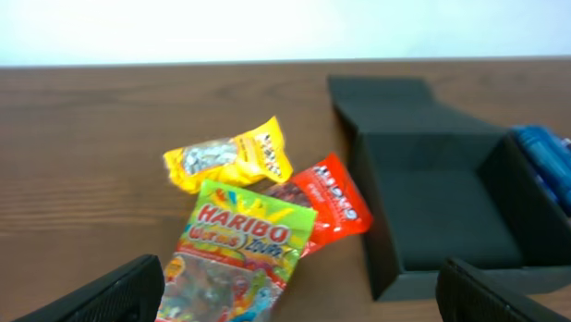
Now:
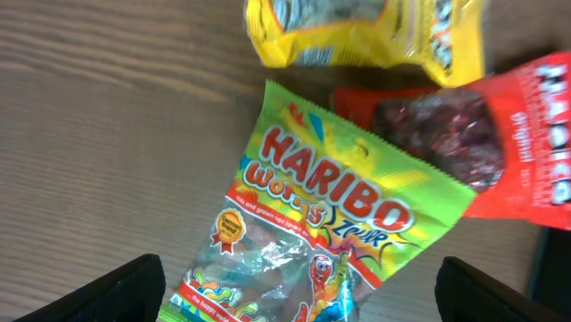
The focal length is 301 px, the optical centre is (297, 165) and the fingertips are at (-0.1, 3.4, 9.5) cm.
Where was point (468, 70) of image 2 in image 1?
[288, 174]
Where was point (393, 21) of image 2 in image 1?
[243, 158]
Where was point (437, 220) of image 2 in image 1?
[303, 230]
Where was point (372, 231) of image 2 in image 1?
[271, 245]
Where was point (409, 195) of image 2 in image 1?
[286, 221]
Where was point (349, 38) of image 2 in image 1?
[226, 171]
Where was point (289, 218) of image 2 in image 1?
[214, 252]
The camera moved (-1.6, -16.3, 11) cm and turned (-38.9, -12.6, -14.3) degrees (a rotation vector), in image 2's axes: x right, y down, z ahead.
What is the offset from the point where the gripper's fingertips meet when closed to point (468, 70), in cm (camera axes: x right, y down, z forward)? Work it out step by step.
In image 1: (288, 174)
Lens distortion: small
Without the rotation = (288, 174) rotated by (38.9, 12.6, 14.3) degrees = (392, -57)
Disparity in y = -57 - 70 = -127 px
Pixels from centre = -57 - 165 = -222 px
Depth = (focal length × move down - pixels from centre × move ahead) / disparity = (301 × (-16.3) - (-222) × 11) / (-127) = (-4906.3 - (-2442)) / (-127) = -2464.3 / (-127) = 19.4 cm
Right of the camera = (x - centre x) × depth / focal length = (468 - 297) × 19.4 / 301 = 11.0 cm
Down from the camera = (y - centre y) × depth / focal length = (70 - 165) × 19.4 / 301 = -6.1 cm
Offset = (right, down, depth) - fingertips = (11.0, -6.1, 19.4) - (-0.1, 3.4, 9.5) = (11.1, -9.5, 9.9) cm
Is that point where the fingertips would close? no
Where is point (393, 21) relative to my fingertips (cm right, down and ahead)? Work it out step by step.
In image 1: (243, 158)
Lens distortion: small
Without the rotation = (243, 158) rotated by (38.9, 12.6, 14.3) degrees = (342, -95)
Disparity in y = -95 - 21 = -116 px
Pixels from centre = -95 - 165 = -260 px
Depth = (focal length × move down - pixels from centre × move ahead) / disparity = (301 × (-16.3) - (-260) × 11) / (-116) = (-4906.3 - (-2860)) / (-116) = -2046.3 / (-116) = 17.6 cm
Right of the camera = (x - centre x) × depth / focal length = (393 - 297) × 17.6 / 301 = 5.6 cm
Down from the camera = (y - centre y) × depth / focal length = (21 - 165) × 17.6 / 301 = -8.4 cm
Offset = (right, down, depth) - fingertips = (5.6, -8.4, 17.6) - (-0.1, 3.4, 9.5) = (5.7, -11.8, 8.1) cm
Is that point where the fingertips would close? no
